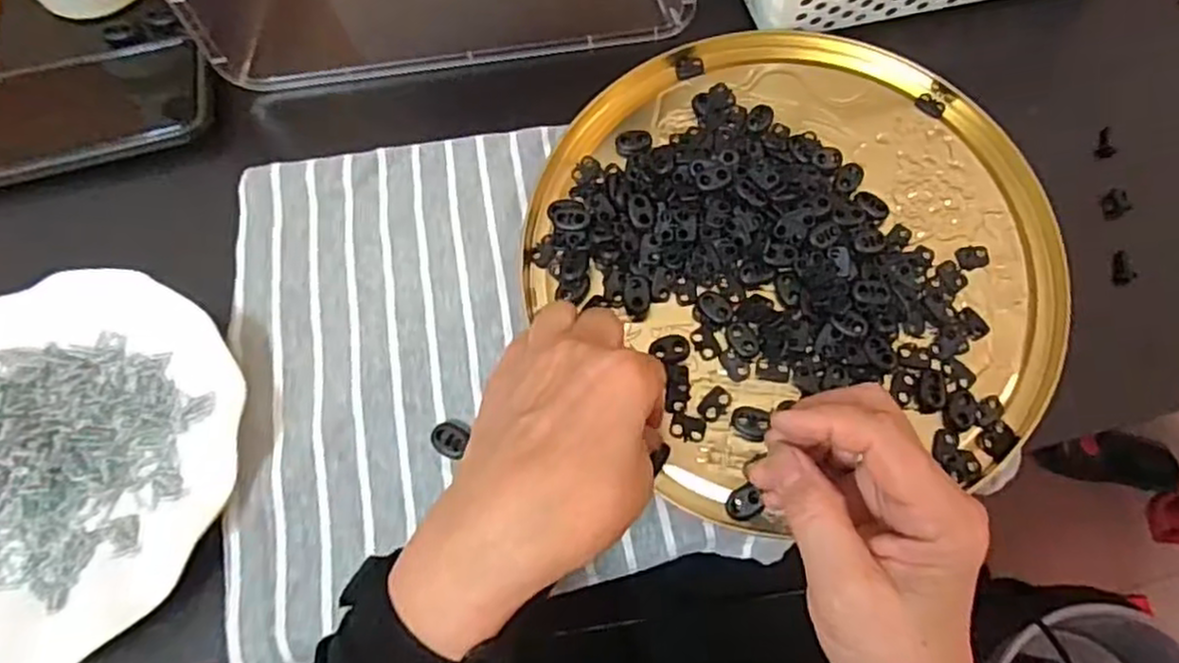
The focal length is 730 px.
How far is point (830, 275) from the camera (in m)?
0.397
